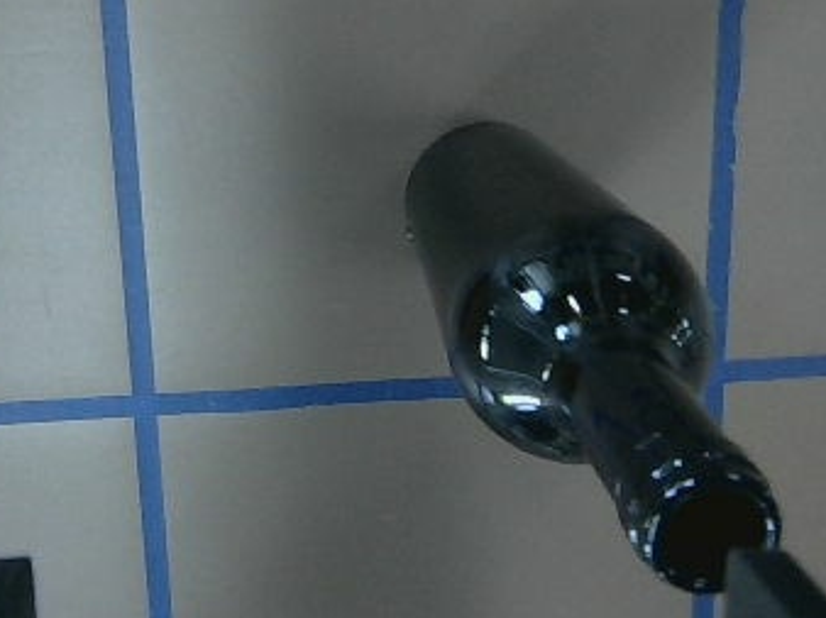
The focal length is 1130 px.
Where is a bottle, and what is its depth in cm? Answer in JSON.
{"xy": [568, 306], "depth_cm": 29.2}
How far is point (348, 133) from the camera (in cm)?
45.6
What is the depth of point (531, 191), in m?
0.347
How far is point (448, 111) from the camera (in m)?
0.455
